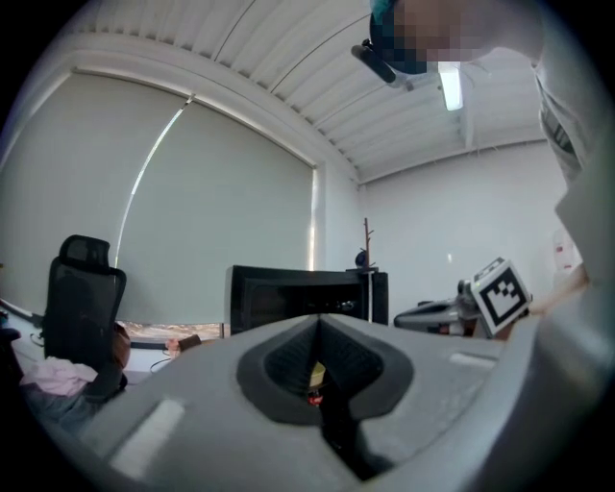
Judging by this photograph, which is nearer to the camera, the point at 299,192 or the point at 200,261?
the point at 200,261

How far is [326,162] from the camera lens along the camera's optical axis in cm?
198.8

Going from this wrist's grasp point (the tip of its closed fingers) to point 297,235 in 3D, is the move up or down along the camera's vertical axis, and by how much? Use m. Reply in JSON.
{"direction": "up", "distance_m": 0.155}

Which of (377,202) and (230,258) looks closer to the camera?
(230,258)

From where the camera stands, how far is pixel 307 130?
162.4 centimetres

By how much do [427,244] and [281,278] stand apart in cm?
233.6

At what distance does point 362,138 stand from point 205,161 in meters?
2.083

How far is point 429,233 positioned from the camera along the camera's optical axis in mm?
1837

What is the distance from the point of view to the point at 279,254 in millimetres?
1497

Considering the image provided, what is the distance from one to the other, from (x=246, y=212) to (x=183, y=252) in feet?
2.099

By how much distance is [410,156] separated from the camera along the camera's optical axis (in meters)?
1.962

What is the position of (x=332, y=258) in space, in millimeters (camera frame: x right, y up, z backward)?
(237, -183, -1789)

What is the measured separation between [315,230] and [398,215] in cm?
144.5

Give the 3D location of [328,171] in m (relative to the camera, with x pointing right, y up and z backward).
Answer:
(0.207, 1.072, -1.986)

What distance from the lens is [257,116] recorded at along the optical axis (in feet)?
4.030

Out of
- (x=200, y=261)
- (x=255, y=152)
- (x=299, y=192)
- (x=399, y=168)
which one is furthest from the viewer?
(x=399, y=168)

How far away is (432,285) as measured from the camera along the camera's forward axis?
1.687 metres

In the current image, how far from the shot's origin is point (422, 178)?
6.473 feet

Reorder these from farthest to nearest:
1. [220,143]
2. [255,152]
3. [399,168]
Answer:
[399,168]
[255,152]
[220,143]

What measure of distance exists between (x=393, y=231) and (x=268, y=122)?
2.344 metres

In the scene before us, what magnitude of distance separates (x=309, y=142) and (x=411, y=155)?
5.686 feet

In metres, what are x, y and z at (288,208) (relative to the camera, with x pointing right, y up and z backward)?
(-0.296, 0.427, -1.653)

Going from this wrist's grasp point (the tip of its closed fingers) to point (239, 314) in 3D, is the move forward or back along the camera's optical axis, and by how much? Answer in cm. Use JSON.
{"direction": "forward", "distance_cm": 11.8}

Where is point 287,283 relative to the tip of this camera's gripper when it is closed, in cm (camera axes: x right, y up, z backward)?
(-6.4, -3.1, -18.8)

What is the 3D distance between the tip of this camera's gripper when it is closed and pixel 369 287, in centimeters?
39.3

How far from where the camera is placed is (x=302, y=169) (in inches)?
74.66
